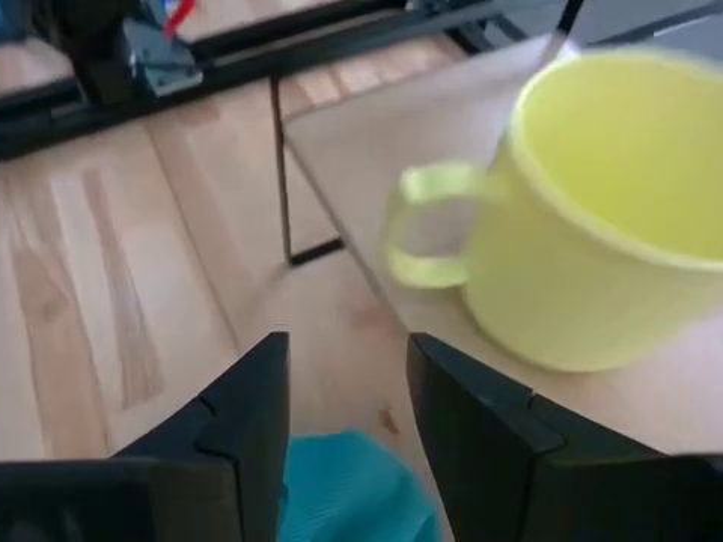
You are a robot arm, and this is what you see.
Prompt: To tow the handle farther from the yellow mug, which way should the robot drag it, left or right?
(a) right
(b) left
Response: b

Prompt: Two claims: the handle is to the left of the yellow mug, or the handle is to the right of the yellow mug, from the camera's view. Which direction appears in the false claim: right or left?
(a) right
(b) left
Response: a

